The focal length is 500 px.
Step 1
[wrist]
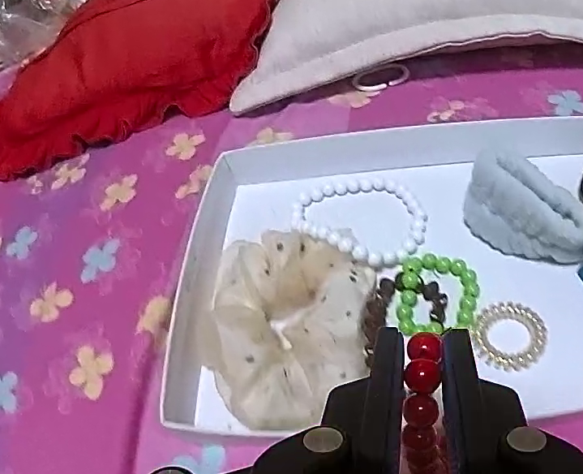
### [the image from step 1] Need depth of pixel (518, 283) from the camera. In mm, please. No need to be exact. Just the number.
273

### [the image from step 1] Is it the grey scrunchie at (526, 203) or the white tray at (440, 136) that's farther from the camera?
white tray

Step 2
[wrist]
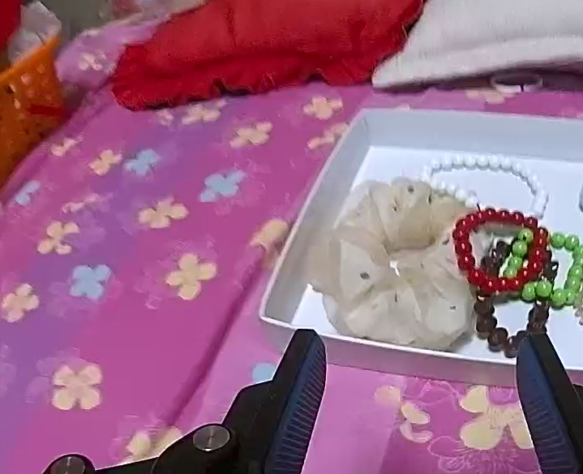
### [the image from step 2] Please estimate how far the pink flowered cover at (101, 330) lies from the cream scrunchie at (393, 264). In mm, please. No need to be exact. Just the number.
201

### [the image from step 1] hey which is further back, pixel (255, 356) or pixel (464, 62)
pixel (464, 62)

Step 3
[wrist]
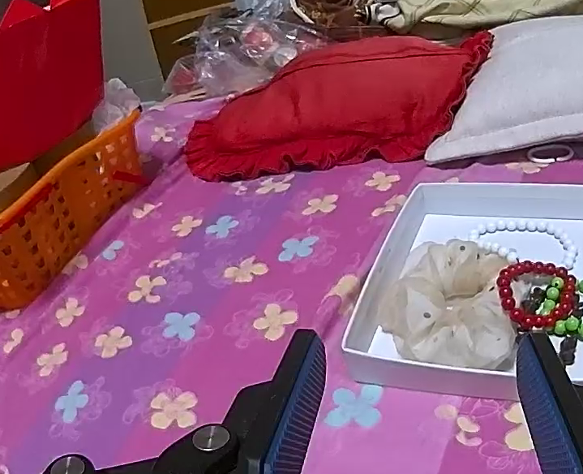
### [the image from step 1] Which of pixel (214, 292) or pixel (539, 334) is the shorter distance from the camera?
pixel (539, 334)

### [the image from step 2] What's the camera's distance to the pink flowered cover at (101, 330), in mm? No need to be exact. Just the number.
322

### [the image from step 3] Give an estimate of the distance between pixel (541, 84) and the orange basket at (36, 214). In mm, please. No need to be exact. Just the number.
567

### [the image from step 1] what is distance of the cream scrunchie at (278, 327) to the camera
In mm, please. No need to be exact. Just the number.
275

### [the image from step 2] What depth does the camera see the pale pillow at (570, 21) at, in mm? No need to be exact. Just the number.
375

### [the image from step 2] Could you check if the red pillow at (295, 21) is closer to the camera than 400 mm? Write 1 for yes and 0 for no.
0

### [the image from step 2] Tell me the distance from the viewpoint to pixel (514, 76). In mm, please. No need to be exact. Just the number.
442

